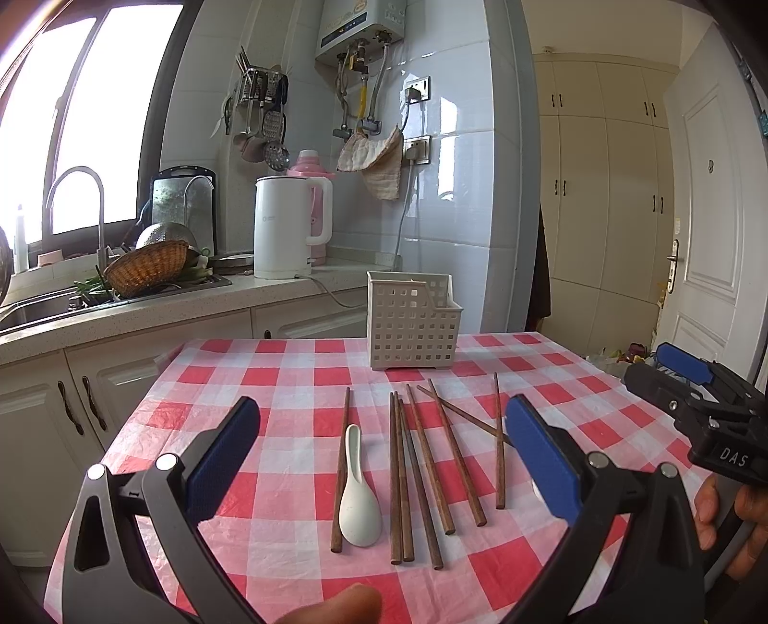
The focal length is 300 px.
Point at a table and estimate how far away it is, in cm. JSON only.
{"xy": [297, 383], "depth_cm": 41.4}
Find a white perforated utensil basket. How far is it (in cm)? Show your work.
Pixel: (412, 326)
Edges: (367, 321), (460, 321)
Size in pixels = 460 - 367 = 93 px
Actual size ≈ 14.7 cm
Distance from the camera = focal length · actual size / size in pixels = 300 · 14.7 / 93 = 47.4 cm
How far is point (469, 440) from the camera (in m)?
0.31
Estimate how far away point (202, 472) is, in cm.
6.4
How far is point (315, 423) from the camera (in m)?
0.33
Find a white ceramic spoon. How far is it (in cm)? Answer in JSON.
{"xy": [357, 498], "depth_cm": 21.0}
